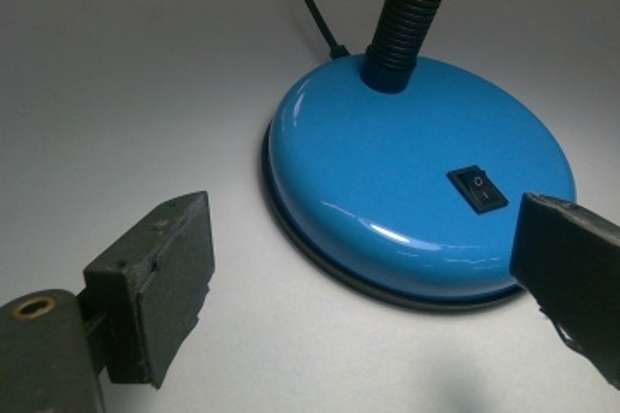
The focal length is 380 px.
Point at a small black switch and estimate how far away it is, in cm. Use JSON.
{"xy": [477, 188], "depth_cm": 14.7}
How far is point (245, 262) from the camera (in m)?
0.14
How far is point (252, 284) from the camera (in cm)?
13.5
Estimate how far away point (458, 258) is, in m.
0.13
